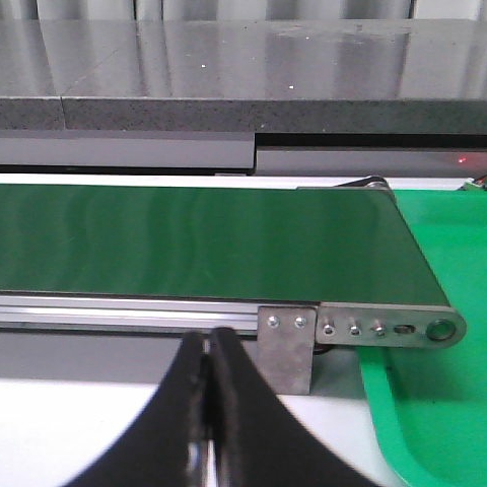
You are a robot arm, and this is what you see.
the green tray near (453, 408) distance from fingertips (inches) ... 10
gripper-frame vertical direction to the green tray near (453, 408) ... down
